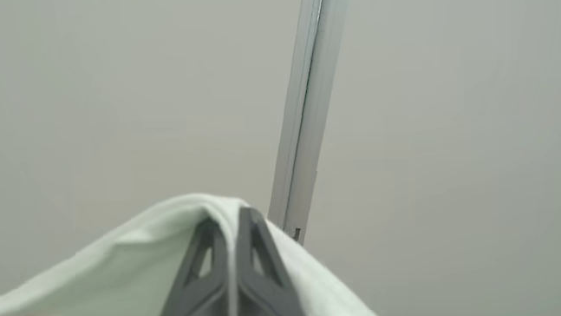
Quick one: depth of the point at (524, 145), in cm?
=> 83.7 centimeters.
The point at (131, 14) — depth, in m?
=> 0.573 meters.
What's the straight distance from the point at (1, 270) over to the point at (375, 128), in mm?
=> 609 millimeters.
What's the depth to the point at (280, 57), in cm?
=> 65.3 centimeters.
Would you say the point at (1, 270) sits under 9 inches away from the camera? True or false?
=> False.
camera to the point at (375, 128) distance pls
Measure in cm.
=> 72.4 centimeters.
